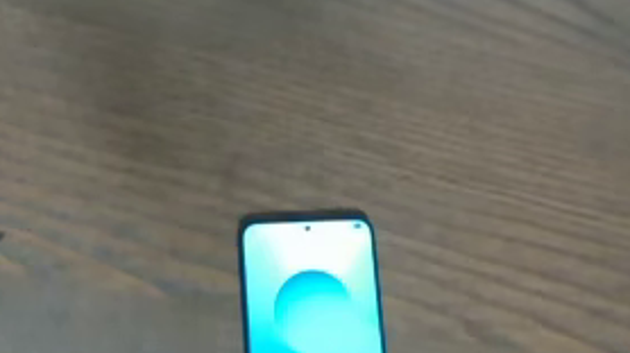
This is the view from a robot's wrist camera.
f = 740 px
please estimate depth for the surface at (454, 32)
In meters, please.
Looks like 0.467 m.

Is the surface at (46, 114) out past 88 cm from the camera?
No.

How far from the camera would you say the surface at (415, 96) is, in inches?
Roughly 17.7 in from the viewpoint.

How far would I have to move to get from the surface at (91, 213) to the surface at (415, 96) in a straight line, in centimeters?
The distance is about 20.2 cm.

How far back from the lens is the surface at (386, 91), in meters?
I'd say 0.444 m.

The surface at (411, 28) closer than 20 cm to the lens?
No.

